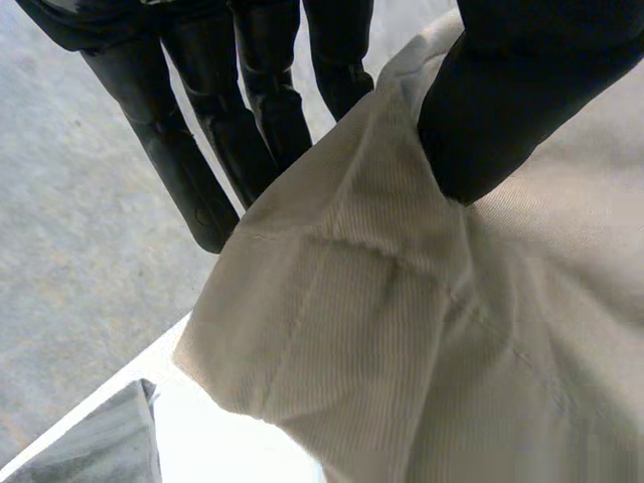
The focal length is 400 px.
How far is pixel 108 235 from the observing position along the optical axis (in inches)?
22.87

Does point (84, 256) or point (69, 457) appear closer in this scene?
point (69, 457)

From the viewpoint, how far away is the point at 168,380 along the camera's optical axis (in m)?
0.49

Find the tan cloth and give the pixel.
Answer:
(404, 332)

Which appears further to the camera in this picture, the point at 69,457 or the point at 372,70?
the point at 372,70

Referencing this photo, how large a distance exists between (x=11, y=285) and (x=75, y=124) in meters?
0.24

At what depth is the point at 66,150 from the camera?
1.775 feet

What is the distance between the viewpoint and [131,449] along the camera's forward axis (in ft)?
1.26

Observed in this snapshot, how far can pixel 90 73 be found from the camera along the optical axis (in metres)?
0.54

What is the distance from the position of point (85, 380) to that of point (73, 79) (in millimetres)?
436

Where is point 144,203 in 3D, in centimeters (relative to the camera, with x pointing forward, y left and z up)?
(59.7, 27.1, 6.2)

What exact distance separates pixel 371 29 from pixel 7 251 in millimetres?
691

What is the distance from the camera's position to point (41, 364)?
1.851 ft

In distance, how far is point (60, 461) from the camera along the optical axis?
1.213 ft

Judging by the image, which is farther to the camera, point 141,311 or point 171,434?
point 141,311

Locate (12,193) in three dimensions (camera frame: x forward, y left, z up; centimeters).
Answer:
(52.0, 41.2, 6.8)

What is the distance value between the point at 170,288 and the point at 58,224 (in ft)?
0.59

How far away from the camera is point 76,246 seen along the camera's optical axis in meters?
0.56
